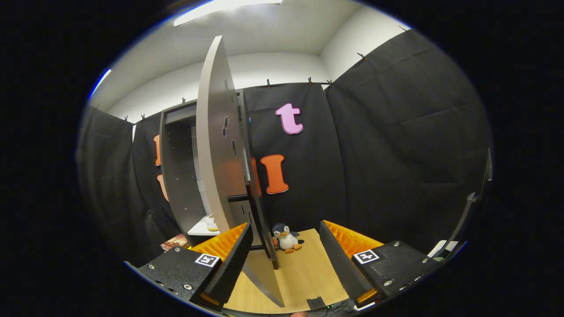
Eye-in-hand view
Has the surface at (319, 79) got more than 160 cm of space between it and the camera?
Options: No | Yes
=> No
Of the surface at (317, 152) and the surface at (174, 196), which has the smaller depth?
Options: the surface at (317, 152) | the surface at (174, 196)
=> the surface at (174, 196)
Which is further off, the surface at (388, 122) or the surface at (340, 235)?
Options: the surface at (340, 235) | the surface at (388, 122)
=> the surface at (388, 122)
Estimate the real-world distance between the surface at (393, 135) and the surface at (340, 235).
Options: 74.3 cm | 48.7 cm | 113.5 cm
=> 74.3 cm
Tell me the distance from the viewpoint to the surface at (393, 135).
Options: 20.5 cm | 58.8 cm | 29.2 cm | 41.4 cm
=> 58.8 cm
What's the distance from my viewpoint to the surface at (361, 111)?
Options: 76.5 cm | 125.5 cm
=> 76.5 cm
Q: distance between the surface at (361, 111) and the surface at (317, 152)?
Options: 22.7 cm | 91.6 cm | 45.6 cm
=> 45.6 cm
